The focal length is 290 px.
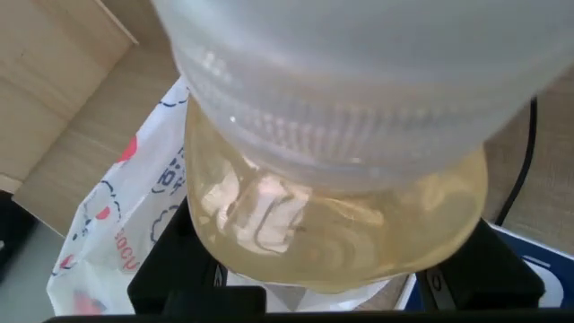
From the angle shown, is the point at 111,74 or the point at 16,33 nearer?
the point at 16,33

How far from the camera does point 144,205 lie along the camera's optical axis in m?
0.276

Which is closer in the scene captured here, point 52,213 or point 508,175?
point 508,175

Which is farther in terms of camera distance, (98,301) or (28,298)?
(28,298)

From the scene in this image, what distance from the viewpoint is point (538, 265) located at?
18.4cm

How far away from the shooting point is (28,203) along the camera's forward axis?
1.443ft

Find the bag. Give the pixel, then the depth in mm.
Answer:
(126, 223), 252 mm

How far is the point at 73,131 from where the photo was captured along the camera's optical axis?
489 millimetres

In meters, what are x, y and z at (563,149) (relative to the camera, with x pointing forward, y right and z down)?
(0.271, 0.261, -0.008)

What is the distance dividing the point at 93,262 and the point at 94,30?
0.430 metres

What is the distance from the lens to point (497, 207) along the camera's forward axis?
26.0 centimetres

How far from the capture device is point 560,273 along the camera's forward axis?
178 millimetres

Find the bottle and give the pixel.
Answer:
(332, 135)

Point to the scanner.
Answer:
(543, 268)

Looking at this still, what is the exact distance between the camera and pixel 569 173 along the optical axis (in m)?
0.260

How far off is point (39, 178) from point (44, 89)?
142mm

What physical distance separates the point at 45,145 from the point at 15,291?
1010 millimetres

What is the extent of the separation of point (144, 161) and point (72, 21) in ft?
1.271

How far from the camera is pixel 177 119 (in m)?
0.243

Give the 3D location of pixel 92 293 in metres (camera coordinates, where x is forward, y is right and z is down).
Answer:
(0.224, -0.149, 0.105)
